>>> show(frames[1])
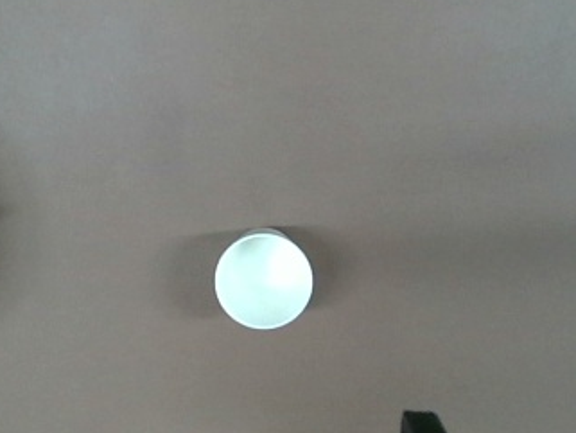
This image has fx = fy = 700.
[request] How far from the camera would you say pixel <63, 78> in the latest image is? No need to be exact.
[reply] around 60 cm
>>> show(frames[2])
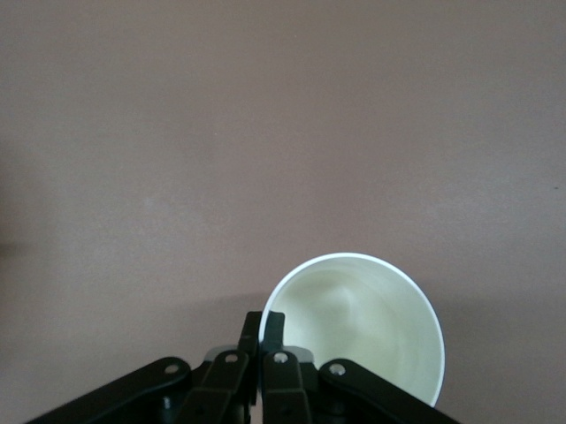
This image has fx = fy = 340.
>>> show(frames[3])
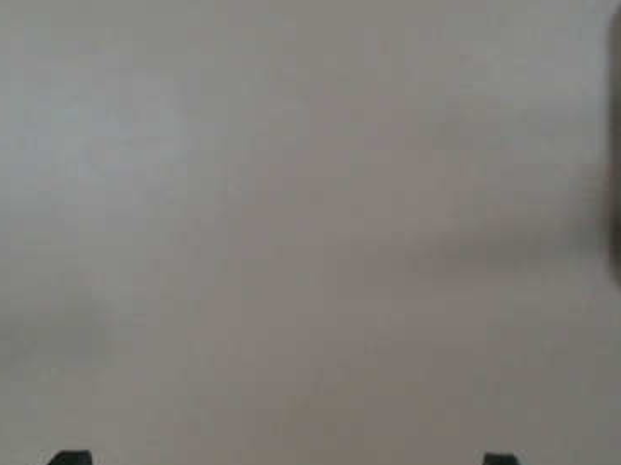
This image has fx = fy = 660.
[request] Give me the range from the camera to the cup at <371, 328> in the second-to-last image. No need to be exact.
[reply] around 18 cm
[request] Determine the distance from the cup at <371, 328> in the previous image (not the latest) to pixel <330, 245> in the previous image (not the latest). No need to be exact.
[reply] around 11 cm
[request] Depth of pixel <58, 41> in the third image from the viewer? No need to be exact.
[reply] around 46 cm
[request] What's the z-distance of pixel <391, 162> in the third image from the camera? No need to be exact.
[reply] around 47 cm
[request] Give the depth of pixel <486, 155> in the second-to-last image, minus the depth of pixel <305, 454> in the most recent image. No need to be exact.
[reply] -21 cm
